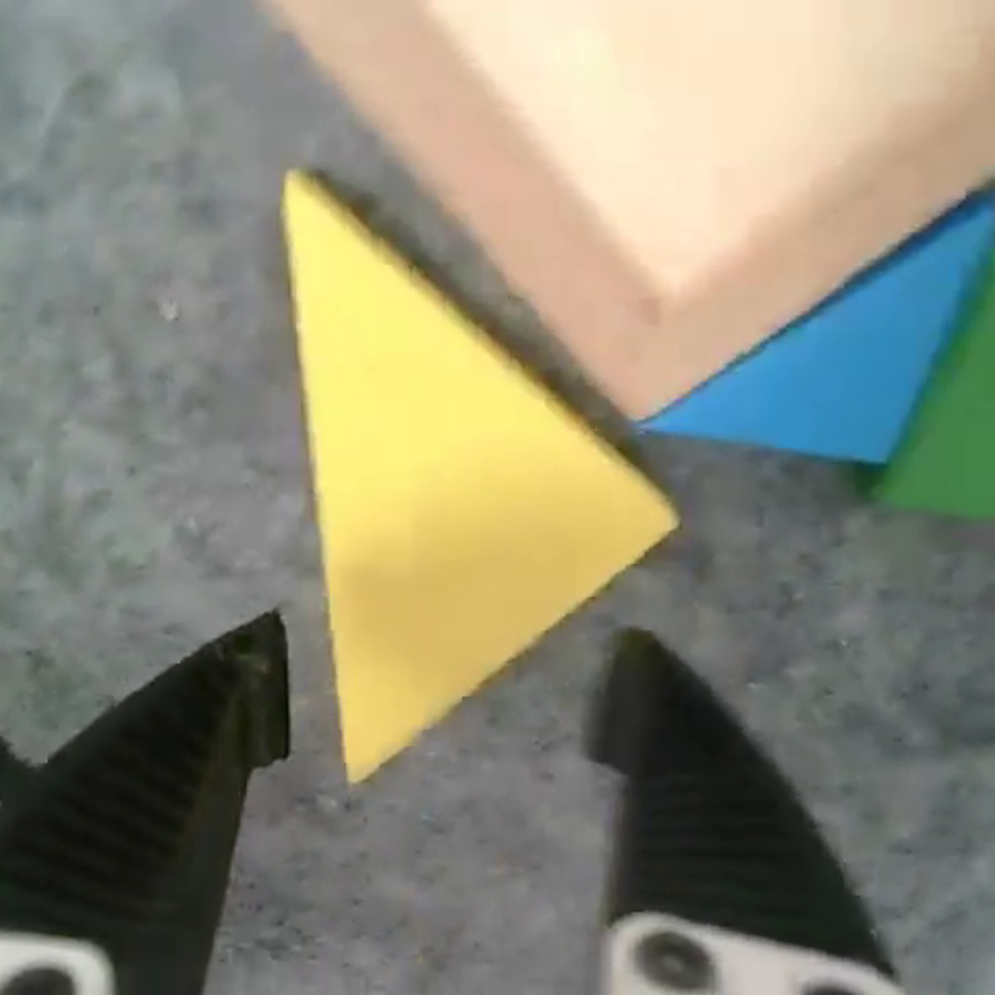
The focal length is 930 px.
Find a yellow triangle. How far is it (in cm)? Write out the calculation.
Position in the image: (440, 488)
Endpoints: (314, 477), (630, 441)
Span in pixels = √((630 - 314)² + (477 - 441)²) = 318 px
Real span ≈ 4.5 cm
Distance = focal length · real span / span in pixels = 930 · 4.5 / 318 = 13.2 cm
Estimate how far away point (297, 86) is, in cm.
11.2
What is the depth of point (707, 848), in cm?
8.8
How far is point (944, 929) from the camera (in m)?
0.17
